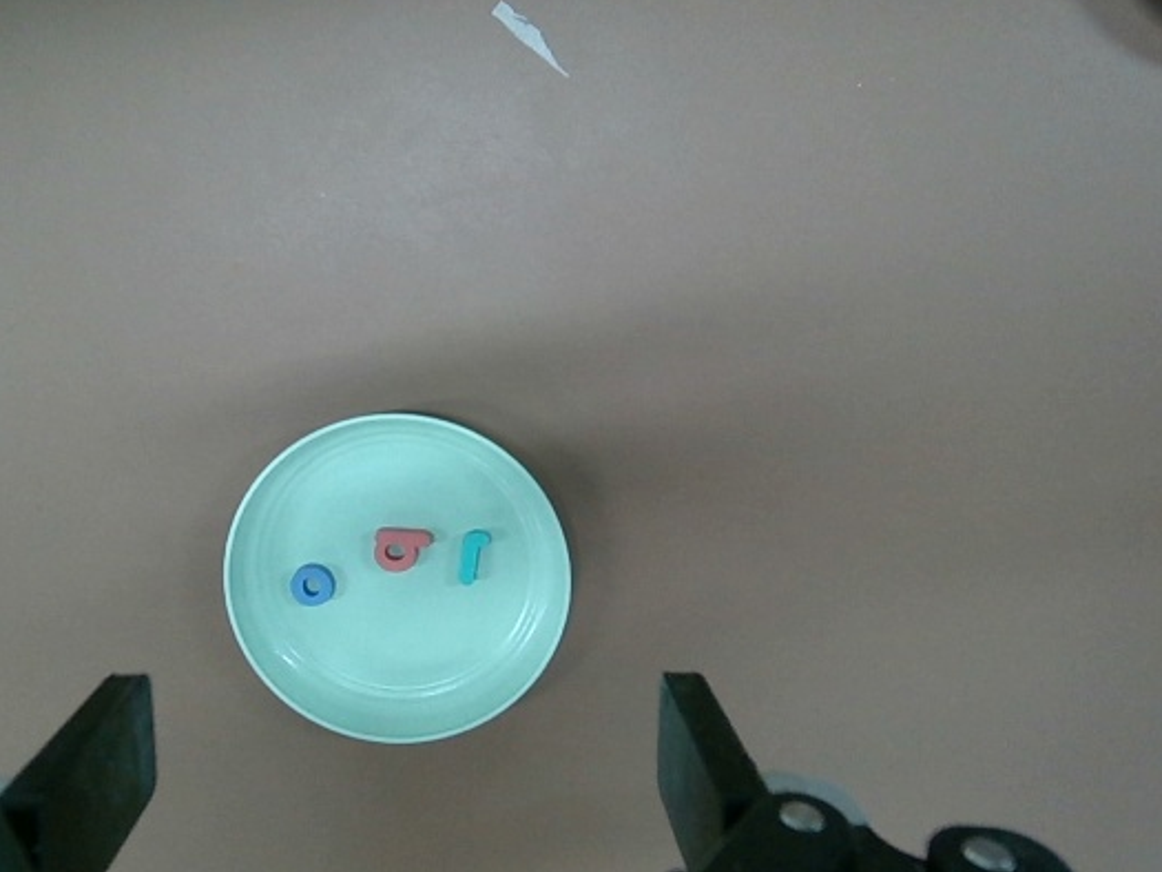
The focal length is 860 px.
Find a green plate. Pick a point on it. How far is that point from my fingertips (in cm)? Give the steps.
Where the fingertips would meet: pixel (408, 692), depth ≈ 16.4 cm
Green plate: pixel (415, 656), depth ≈ 52.0 cm
Ahead = object depth - fingertip depth = 52.0 - 16.4 = 35.6 cm
Right of the fingertips ≈ -1.9 cm
Down from the fingertips ≈ 11.2 cm
Distance = √(ahead² + right² + down²) = √(35.6² + (-1.9)² + 11.2²) = 37.4 cm
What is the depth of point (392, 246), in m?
0.489
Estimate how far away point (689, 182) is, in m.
0.480
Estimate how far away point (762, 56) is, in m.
0.470
